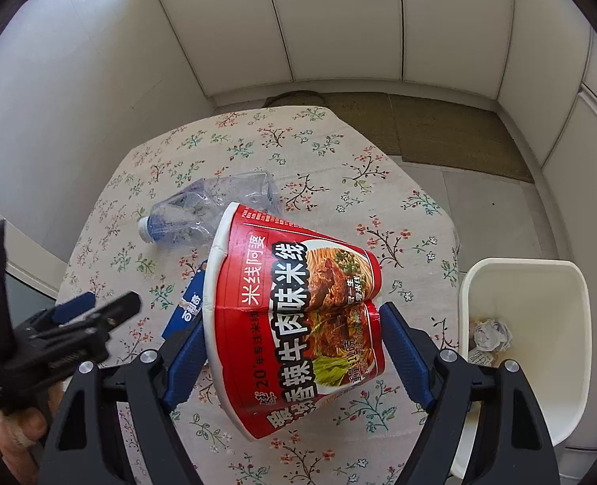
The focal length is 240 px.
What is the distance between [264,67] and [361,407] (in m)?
0.97

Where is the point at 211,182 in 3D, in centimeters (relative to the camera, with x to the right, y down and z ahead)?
(-9.5, -6.5, 25.0)

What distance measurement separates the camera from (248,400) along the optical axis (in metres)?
0.09

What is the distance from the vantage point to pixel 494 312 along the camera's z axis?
0.29 meters

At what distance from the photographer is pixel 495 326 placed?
304 mm

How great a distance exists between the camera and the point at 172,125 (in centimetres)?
72.5

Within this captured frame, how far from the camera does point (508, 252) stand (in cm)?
41.9

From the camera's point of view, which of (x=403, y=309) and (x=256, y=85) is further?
(x=256, y=85)

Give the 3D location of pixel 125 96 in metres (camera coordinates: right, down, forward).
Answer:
(-0.516, -0.436, 0.491)

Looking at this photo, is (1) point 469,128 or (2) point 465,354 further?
(1) point 469,128

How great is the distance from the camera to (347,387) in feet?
0.34

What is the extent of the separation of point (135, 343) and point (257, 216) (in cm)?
23.1

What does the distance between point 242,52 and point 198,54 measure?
0.602ft

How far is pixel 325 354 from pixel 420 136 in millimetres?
742

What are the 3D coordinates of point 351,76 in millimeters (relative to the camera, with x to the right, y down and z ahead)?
(187, -591, 708)

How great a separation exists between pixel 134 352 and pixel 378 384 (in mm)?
259

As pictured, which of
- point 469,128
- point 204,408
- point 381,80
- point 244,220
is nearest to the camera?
point 244,220

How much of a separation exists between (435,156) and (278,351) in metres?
0.69

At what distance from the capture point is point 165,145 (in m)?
0.37

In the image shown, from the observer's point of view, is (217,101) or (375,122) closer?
(375,122)

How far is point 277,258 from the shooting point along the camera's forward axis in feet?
0.37

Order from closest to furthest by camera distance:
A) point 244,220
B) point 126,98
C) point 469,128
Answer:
1. point 244,220
2. point 126,98
3. point 469,128

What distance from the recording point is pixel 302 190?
0.27 metres
